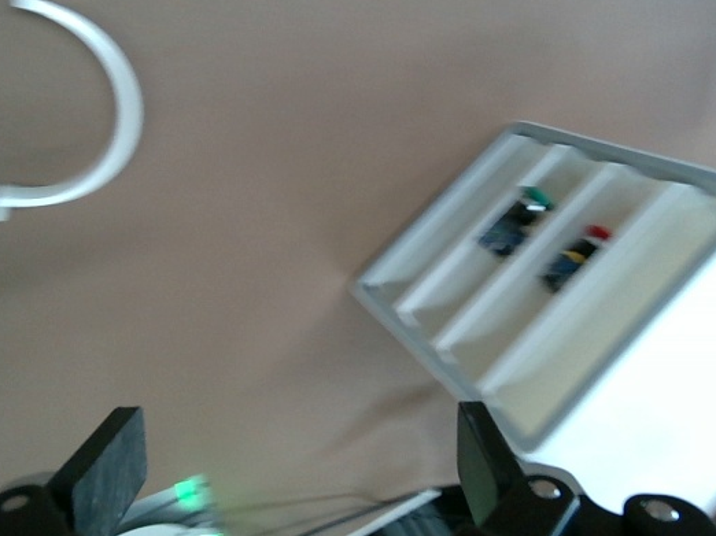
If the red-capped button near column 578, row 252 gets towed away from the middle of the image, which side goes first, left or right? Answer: Right
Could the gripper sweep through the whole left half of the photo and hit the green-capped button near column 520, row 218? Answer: No
